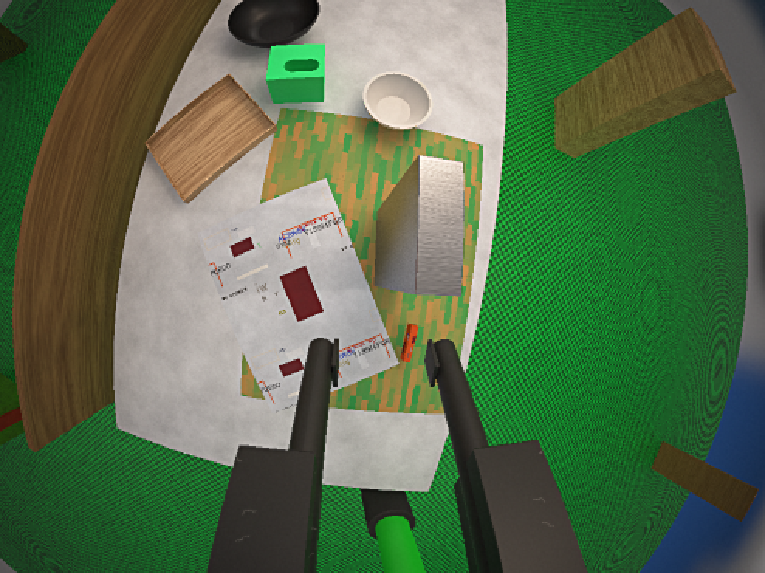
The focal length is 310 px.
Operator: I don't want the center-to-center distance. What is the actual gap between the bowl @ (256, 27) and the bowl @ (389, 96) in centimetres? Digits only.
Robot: 14.5
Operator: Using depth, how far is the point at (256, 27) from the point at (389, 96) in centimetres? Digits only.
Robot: 29.1
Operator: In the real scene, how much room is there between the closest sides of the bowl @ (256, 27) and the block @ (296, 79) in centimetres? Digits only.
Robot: 2.9
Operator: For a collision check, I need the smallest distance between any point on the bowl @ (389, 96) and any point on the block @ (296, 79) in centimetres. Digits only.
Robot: 5.8
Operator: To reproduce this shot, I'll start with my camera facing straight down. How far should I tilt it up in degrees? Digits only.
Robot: 10
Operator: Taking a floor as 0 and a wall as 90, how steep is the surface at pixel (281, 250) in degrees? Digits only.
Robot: 0
